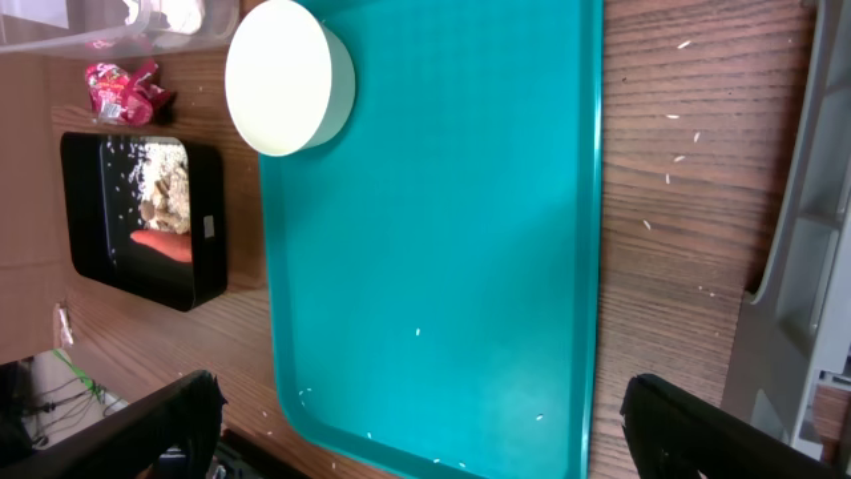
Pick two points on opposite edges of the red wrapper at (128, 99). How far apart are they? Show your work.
Actual span ≈ 5.9 cm
Endpoints: (127, 72), (130, 124)
Apparent span = √((130 − 127)² + (124 − 72)²) = 52 px
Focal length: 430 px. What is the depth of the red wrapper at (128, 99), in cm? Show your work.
Distance = focal length × actual span ÷ apparent span = 430 × 5.9 ÷ 52 = 48.8 cm
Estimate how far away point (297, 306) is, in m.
0.430
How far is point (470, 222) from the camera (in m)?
0.328
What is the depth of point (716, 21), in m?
0.240
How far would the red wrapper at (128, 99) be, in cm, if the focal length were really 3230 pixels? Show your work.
Distance = focal length × actual span ÷ apparent span = 3230 × 5.9 ÷ 52 = 366.5 cm
